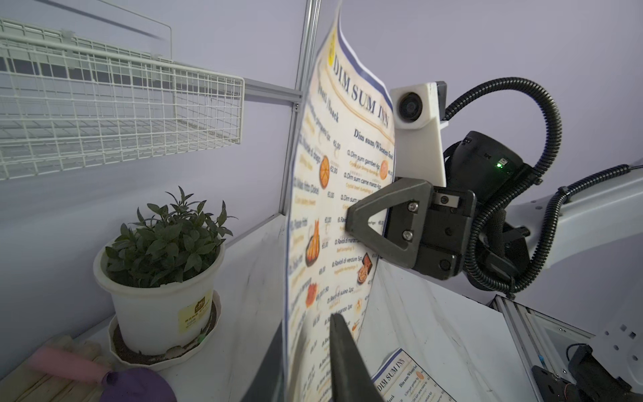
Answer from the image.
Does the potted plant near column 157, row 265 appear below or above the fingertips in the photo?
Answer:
Above
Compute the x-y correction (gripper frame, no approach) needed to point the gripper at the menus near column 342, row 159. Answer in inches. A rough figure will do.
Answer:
Right: 1 inch / up: 2 inches
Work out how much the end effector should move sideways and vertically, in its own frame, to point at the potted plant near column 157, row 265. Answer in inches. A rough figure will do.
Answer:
Left: 9 inches / down: 5 inches
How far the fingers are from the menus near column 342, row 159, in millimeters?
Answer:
80 millimeters
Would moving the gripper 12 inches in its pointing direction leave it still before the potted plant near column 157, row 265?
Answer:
No
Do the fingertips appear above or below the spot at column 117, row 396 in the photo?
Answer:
Above
